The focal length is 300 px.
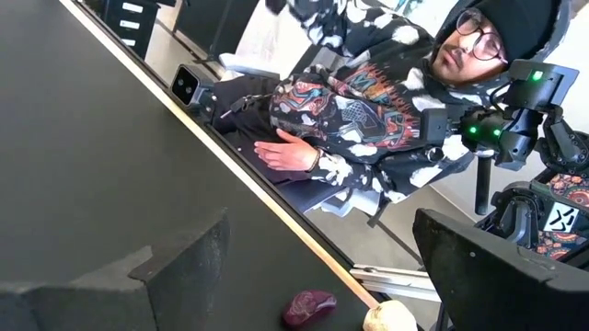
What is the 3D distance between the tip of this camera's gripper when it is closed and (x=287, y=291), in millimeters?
192

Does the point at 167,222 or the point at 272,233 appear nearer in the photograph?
the point at 167,222

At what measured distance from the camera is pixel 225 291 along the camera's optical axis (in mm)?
242

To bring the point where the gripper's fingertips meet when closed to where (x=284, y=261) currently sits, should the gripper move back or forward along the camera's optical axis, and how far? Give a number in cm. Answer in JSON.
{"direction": "forward", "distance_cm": 19.2}

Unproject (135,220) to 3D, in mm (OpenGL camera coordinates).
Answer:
(-134, -43, -246)

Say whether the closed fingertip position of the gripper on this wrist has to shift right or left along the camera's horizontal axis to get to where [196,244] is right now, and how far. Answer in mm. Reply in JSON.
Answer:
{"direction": "left", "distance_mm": 37}

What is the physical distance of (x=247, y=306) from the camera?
0.242 metres

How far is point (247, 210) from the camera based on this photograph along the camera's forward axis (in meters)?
0.328

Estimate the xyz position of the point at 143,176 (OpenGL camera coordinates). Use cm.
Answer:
(-14.8, -0.8, -28.5)

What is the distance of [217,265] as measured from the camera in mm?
94

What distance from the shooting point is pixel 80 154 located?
0.265 metres

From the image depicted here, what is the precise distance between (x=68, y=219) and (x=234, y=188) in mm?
159

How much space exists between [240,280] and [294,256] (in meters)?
0.073

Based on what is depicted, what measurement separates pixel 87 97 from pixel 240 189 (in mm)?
195

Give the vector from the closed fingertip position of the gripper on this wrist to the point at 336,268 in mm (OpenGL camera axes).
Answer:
(34, -93, -222)

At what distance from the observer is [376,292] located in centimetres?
32.6

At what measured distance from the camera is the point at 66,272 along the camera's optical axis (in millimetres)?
191

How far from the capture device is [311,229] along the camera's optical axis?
1.181 feet

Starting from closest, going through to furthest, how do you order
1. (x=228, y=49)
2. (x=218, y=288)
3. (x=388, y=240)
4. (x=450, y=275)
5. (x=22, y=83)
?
(x=450, y=275), (x=218, y=288), (x=22, y=83), (x=388, y=240), (x=228, y=49)

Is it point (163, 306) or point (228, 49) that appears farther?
point (228, 49)

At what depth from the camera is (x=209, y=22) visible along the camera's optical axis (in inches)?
106.00

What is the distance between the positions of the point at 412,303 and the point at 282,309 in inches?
5.71

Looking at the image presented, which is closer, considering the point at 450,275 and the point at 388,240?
the point at 450,275

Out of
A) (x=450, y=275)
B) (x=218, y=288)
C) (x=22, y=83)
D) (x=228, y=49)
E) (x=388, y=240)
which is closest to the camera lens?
(x=450, y=275)

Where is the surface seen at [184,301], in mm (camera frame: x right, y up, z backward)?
(-28, -33, -73)

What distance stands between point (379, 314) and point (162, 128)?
30.7cm

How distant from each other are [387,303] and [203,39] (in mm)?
3009
